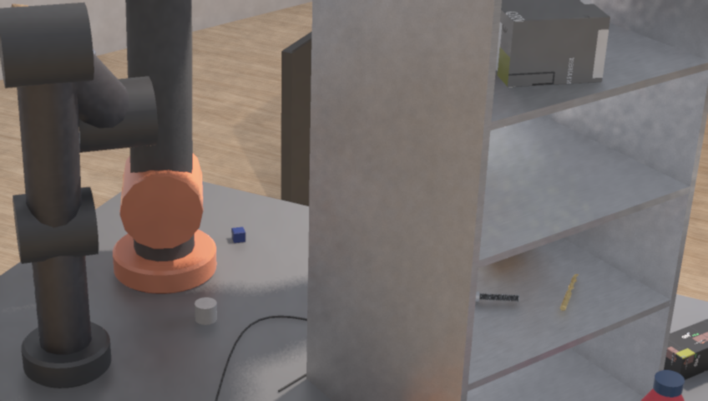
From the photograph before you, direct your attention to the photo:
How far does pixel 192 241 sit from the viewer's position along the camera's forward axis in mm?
1673

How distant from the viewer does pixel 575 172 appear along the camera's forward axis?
134.0 cm

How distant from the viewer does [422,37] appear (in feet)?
3.72

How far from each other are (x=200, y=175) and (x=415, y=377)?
0.53m

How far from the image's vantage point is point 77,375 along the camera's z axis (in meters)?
1.44

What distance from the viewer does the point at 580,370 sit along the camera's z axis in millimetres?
1500

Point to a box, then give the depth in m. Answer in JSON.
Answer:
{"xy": [551, 43], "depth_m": 1.161}

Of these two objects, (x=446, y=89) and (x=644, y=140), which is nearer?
(x=446, y=89)

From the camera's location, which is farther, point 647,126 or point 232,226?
point 232,226

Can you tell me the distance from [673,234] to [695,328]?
9.26 inches

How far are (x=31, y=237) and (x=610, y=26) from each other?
26.56 inches

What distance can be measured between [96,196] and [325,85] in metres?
2.27

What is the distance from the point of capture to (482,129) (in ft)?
3.59

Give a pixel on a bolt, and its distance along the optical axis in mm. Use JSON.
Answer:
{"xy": [496, 296], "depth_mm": 1360}

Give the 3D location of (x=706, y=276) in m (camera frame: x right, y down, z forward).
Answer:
(0.898, 0.195, 3.150)

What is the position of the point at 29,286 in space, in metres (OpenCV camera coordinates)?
(-0.433, 0.114, 1.652)

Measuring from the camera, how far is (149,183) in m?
1.58

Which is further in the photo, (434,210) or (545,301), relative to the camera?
(545,301)

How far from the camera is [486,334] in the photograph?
4.284 ft
